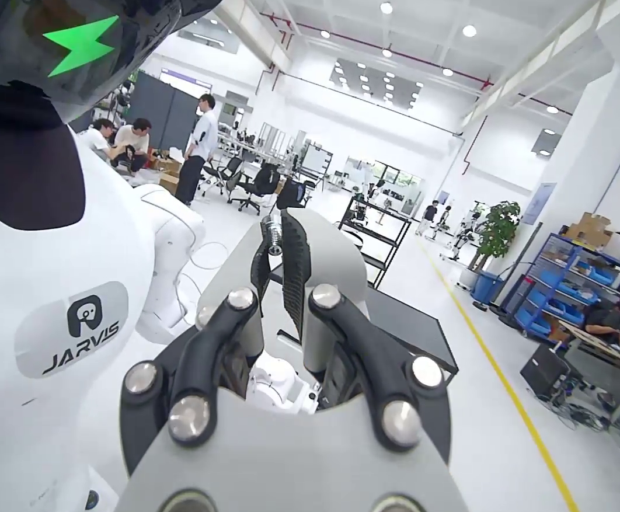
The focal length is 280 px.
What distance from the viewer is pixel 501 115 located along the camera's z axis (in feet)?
22.504

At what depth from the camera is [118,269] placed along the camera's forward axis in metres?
0.269

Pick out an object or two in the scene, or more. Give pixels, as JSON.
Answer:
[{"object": "small threaded metal bolt", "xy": [273, 236]}]

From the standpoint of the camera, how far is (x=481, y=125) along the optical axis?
6992mm

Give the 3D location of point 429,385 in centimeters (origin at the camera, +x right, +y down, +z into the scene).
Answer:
(2.9, 3.2, 7.1)

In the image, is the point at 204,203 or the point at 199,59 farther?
the point at 199,59

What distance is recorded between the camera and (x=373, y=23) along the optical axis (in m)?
5.792

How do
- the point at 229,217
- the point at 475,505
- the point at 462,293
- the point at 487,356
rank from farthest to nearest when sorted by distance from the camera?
the point at 462,293 → the point at 229,217 → the point at 487,356 → the point at 475,505

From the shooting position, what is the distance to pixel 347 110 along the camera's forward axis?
7.252 m

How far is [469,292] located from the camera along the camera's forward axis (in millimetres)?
6010

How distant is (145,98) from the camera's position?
13.927 ft

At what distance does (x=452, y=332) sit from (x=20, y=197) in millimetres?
4471

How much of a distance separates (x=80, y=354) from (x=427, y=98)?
872.1 centimetres

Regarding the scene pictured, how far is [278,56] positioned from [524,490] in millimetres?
8755

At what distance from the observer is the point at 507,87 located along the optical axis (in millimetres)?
5761

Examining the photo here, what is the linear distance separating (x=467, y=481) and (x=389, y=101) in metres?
7.827

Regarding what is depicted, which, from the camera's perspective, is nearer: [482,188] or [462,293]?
[462,293]

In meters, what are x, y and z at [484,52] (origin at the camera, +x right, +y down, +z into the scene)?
(3.732, -4.319, 5.482)
